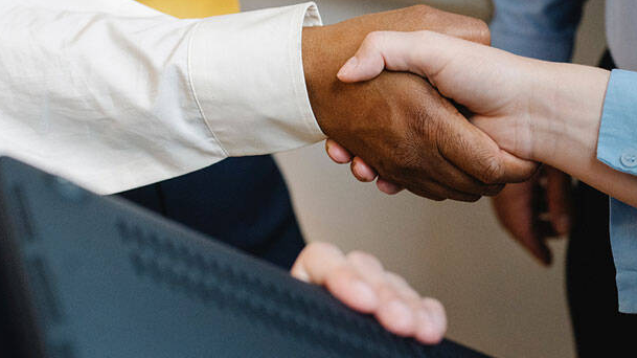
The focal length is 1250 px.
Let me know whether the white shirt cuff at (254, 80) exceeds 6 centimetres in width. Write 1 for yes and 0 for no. 1
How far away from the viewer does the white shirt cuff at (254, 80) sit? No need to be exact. About 79 centimetres
